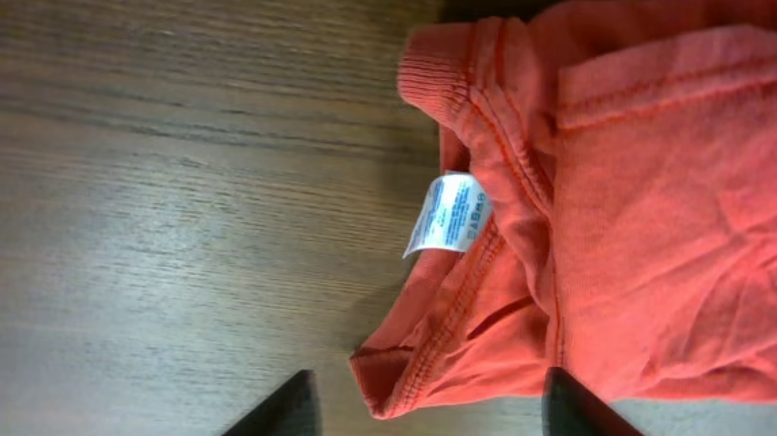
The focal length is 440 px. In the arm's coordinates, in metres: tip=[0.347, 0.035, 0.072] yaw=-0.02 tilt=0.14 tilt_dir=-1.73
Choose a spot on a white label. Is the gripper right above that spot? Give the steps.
White label: at (455, 210)
Where the gripper would land: (436, 216)
Gap right in the image ~ 0.007 m
Gap up in the image ~ 0.003 m
Image right, in the arm's axes = (cos(yaw), sin(yaw)) = (cos(-0.02), sin(-0.02)) = (1.000, -0.020)
Image up, in the arm's axes = (-sin(yaw), cos(yaw)) = (0.020, 1.000)
Move = gap right * image right + gap up * image up = 0.007 * (1.000, -0.020) + 0.003 * (0.020, 1.000) = (0.007, 0.003) m
Target = tip + move = (0.347, 0.035) + (0.007, 0.003) = (0.354, 0.038) m
Length of the move = sqrt(0.007**2 + 0.003**2) = 0.008 m
Lined up (within 0.02 m)? 0.008 < 0.02, so yes
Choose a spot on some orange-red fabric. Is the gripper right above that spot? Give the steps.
Orange-red fabric: at (651, 121)
Where the gripper would land: (436, 216)
Gap right in the image ~ 0.052 m
Gap up in the image ~ 0.046 m
Image right, in the arm's axes = (cos(yaw), sin(yaw)) = (cos(-0.02), sin(-0.02)) = (1.000, -0.020)
Image up, in the arm's axes = (-sin(yaw), cos(yaw)) = (0.020, 1.000)
Move = gap right * image right + gap up * image up = 0.052 * (1.000, -0.020) + 0.046 * (0.020, 1.000) = (0.053, 0.045) m
Target = tip + move = (0.347, 0.035) + (0.053, 0.045) = (0.400, 0.080) m
Length of the move = sqrt(0.053**2 + 0.045**2) = 0.070 m
Lined up (within 0.02 m)? 0.070 >= 0.02, so no
